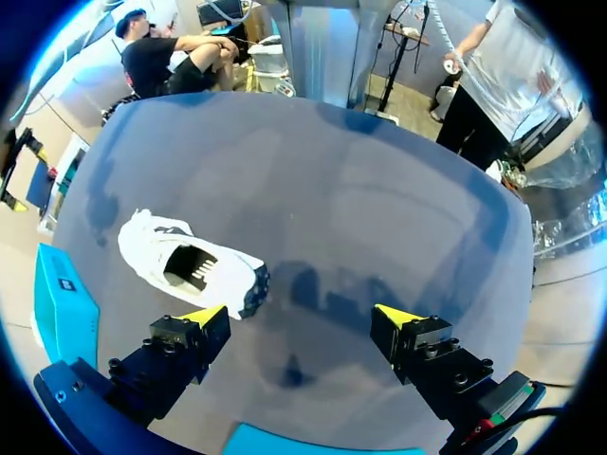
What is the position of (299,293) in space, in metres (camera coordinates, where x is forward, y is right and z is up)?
(0.272, -0.003, -0.086)

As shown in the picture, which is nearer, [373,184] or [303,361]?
[303,361]

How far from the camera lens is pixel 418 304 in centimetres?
25.7

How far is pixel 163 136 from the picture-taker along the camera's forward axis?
1.248 ft

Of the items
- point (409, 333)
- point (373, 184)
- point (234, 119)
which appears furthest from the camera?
point (234, 119)

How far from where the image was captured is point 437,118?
52.99 inches

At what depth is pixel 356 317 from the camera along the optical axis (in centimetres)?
25.9

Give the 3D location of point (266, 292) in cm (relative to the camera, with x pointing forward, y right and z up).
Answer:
(27.1, -5.0, -8.5)

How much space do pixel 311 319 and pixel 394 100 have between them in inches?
77.60

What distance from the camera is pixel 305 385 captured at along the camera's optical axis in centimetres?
23.1

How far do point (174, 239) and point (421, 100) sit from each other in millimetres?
2310

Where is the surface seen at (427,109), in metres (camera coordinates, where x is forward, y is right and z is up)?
(1.406, 1.233, 1.205)

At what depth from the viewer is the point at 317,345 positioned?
250 mm

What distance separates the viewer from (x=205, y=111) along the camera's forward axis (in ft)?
1.290

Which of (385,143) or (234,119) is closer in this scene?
(385,143)

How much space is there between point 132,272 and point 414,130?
1868 millimetres

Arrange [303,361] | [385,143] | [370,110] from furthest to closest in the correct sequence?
[370,110] > [385,143] > [303,361]

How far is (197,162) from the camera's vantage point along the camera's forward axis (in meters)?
0.345

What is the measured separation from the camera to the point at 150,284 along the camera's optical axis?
280 millimetres

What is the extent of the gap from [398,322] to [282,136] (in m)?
0.364

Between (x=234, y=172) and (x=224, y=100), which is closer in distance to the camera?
(x=234, y=172)

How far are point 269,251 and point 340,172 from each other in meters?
0.175
